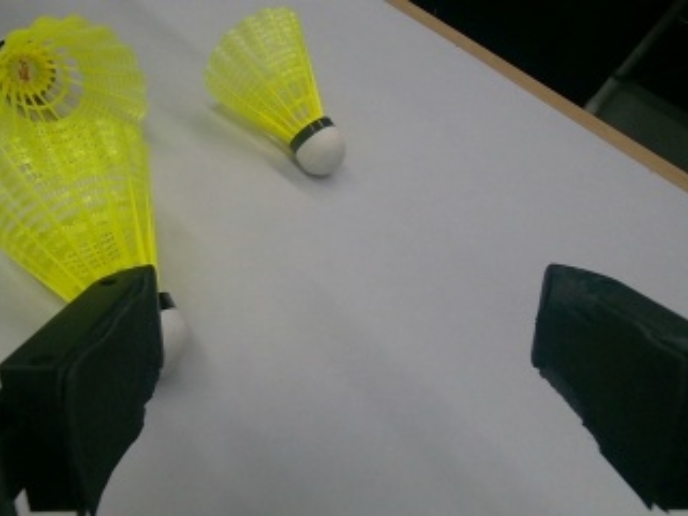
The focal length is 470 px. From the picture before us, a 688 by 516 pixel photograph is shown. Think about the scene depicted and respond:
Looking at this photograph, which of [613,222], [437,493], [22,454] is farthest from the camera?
[613,222]

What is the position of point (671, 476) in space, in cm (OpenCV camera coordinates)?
(4.6, 3.1, 6.9)

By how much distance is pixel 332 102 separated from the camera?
312 mm

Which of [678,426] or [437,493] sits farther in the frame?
[437,493]

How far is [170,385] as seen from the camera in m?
0.16

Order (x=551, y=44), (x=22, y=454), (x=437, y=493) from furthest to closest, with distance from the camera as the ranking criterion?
(x=551, y=44)
(x=437, y=493)
(x=22, y=454)

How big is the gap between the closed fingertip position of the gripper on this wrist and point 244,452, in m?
0.08

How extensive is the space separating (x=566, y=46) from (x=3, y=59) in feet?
5.69

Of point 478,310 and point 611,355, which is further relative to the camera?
point 478,310

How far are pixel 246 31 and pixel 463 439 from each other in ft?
0.68

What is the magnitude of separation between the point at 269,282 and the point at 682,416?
0.15m

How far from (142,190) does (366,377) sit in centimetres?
10.8

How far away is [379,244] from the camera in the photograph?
237 mm

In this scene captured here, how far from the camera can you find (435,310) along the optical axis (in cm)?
22.0

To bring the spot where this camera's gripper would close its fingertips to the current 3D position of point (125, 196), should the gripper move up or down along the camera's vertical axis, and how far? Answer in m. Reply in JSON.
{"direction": "up", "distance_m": 0.026}

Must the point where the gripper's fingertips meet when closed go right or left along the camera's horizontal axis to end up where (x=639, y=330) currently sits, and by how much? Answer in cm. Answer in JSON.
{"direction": "right", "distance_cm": 4.4}

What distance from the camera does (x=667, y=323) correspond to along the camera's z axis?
74 millimetres

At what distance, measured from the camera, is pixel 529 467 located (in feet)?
0.60

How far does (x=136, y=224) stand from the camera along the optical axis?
146 millimetres

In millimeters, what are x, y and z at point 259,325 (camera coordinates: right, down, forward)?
(-34, 27, 184)

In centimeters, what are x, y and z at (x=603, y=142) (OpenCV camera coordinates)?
(21.4, -9.6, 40.5)

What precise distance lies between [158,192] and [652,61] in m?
1.68

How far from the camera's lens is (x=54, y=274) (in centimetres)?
13.7

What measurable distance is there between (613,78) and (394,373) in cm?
164.6

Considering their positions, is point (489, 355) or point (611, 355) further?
point (489, 355)

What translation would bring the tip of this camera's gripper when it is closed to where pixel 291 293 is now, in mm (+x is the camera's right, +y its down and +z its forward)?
(-23, 9, 87)

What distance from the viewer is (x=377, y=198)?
26.0 cm
